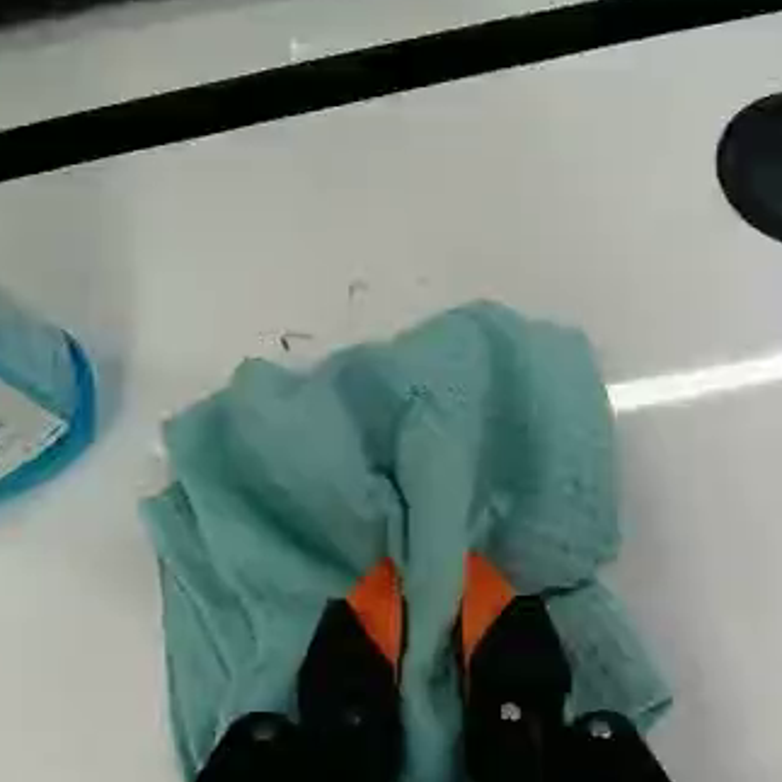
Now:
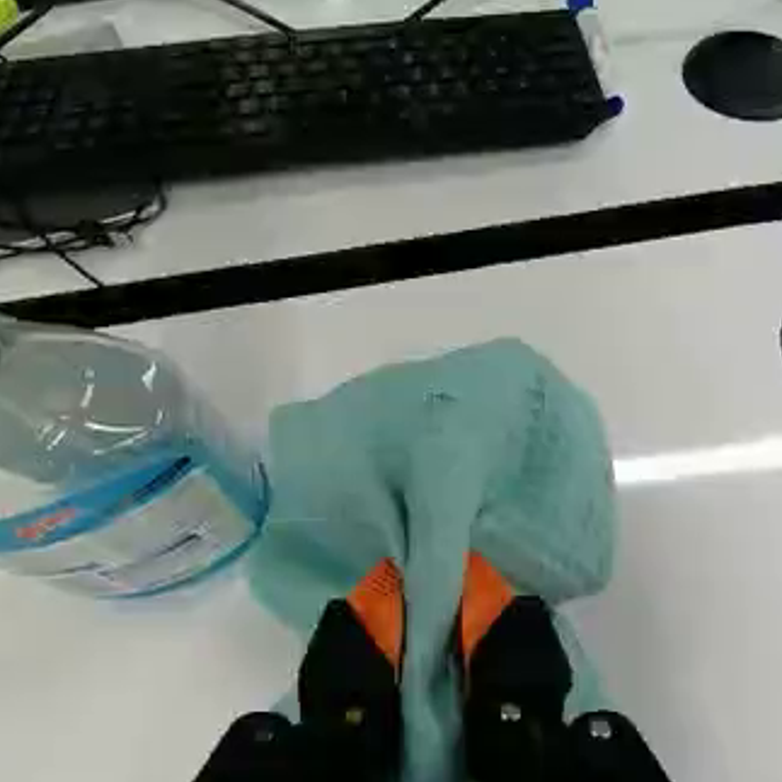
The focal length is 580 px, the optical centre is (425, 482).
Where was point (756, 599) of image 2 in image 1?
[684, 470]
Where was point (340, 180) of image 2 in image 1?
[182, 7]
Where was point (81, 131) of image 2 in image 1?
out of view
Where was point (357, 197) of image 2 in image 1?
[202, 26]
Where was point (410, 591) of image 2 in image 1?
moved
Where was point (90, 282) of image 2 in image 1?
out of view
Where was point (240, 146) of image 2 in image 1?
out of view
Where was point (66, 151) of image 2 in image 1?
out of view
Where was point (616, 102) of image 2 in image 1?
out of view
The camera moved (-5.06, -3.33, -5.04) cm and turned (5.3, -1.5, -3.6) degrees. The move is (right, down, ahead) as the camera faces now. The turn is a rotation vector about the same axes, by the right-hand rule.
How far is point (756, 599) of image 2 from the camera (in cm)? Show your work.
Match in image 1: (684, 470)
Lens distortion: small
With the camera's turn undone = (684, 470) rotated by (-5.3, 1.5, 3.6) degrees = (702, 541)
Disparity in y = 541 - 599 = -58 px
Pixels from centre = 541 - 482 = 59 px
Depth = (focal length * move down - pixels from centre * move ahead) / disparity = (580 * (-3.33) - 59 * (-5.04)) / (-58) = (-1931.4 - (-297.36)) / (-58) = -1634.04 / (-58) = 28.2 cm
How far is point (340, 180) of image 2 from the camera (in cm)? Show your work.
Match in image 1: (182, 7)
Lens distortion: small
With the camera's turn undone = (182, 7) rotated by (-5.3, 1.5, 3.6) degrees = (242, 82)
Disparity in x = 242 - 340 = -98 px
Pixels from centre = 242 - 425 = -183 px
Depth = (focal length * move right - pixels from centre * move ahead) / disparity = (580 * (-5.06) - (-183) * (-5.04)) / (-98) = (-2934.8 - 922.32) / (-98) = -3857.12 / (-98) = 39.4 cm
